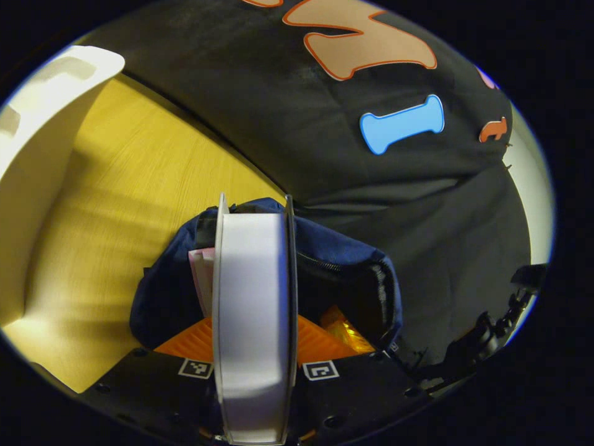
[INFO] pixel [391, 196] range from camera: 66.9 centimetres
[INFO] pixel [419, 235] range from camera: 56.8 centimetres
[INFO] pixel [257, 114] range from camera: 36.9 centimetres
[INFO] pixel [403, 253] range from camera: 59.6 centimetres
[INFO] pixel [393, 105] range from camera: 35.5 centimetres
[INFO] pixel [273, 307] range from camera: 8.4 centimetres
